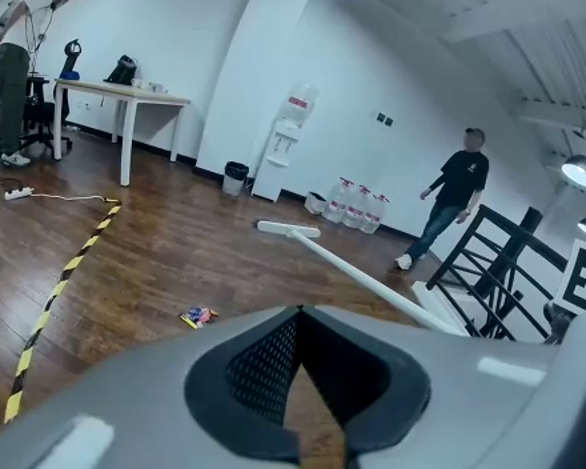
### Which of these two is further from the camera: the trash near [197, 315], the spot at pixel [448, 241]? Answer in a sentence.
Looking at the trash near [197, 315] and the spot at pixel [448, 241], the one further back is the spot at pixel [448, 241].

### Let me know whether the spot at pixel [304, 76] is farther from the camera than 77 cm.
Yes.

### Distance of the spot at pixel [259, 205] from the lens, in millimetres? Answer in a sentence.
Looking through the camera, the spot at pixel [259, 205] is about 2042 mm away.

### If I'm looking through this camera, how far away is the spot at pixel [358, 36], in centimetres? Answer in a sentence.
The spot at pixel [358, 36] is at a depth of 158.7 cm.

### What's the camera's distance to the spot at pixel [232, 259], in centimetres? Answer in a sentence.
Measured from the camera, the spot at pixel [232, 259] is 126.2 cm away.

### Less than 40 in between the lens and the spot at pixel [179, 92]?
No.

